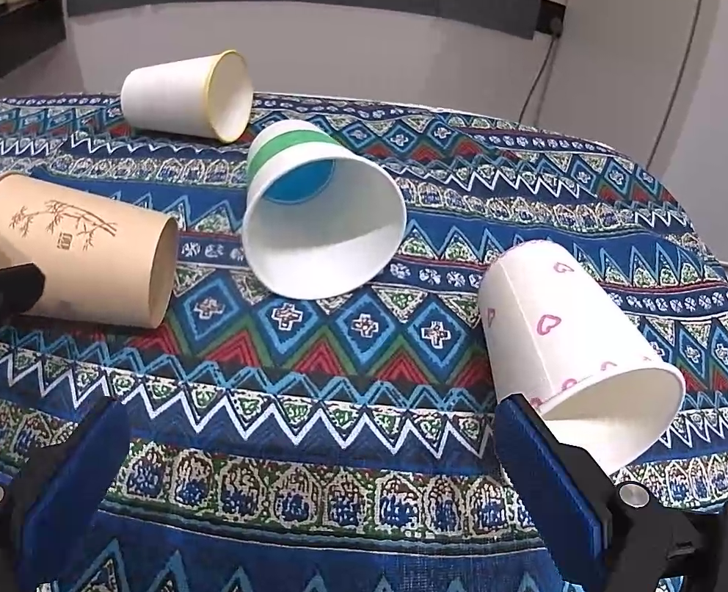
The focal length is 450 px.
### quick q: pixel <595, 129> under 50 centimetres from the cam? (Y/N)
N

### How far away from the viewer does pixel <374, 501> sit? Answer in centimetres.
approximately 15.5 centimetres

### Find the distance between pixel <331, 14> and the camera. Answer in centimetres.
approximately 88.1 centimetres

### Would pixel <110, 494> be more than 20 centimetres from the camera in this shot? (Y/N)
N

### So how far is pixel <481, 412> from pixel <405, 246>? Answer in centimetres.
approximately 11.2 centimetres

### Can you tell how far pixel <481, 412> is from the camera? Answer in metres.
approximately 0.190 metres

